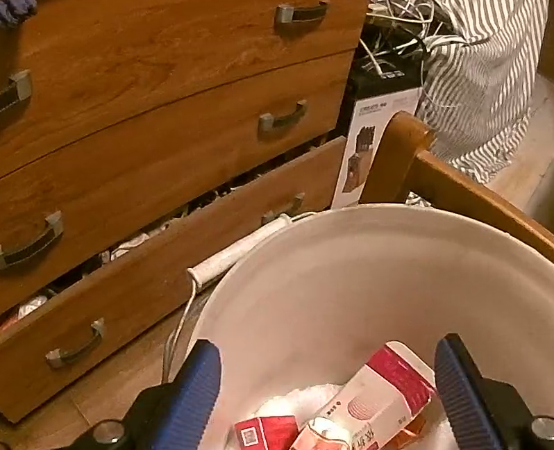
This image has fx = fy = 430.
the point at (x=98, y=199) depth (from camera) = 0.496 meters
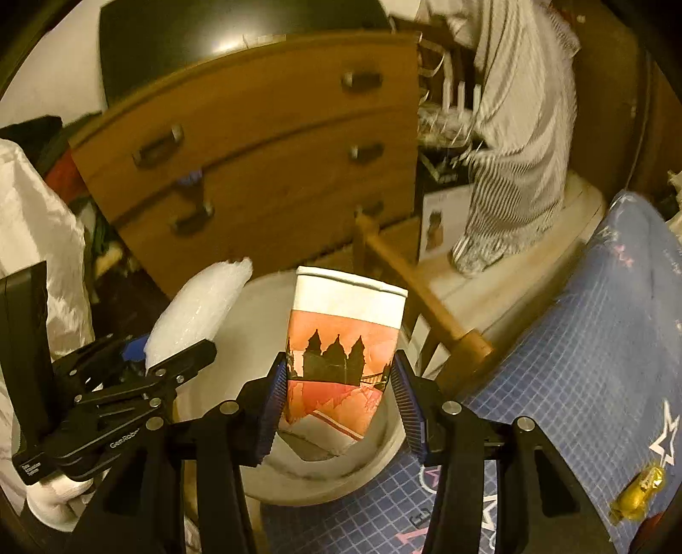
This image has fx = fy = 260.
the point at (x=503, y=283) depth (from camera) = 0.989 meters
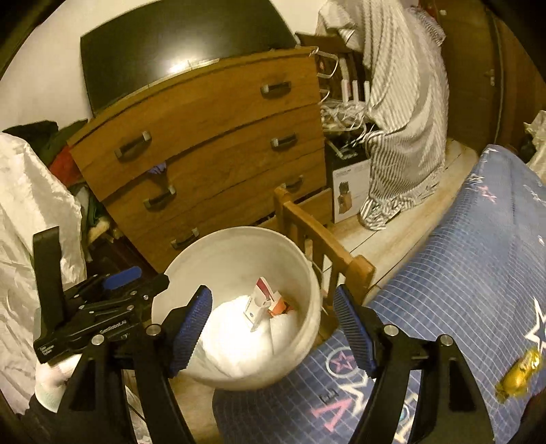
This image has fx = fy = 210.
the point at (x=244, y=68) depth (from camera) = 0.478 meters
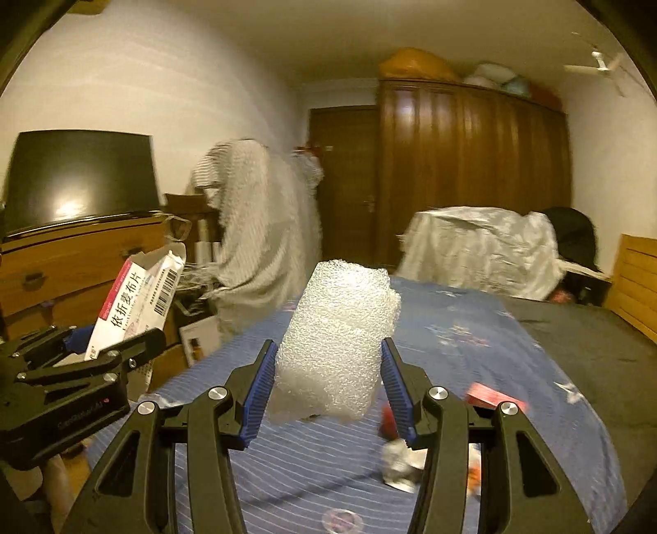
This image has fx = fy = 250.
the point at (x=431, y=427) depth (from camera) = 0.064 meters
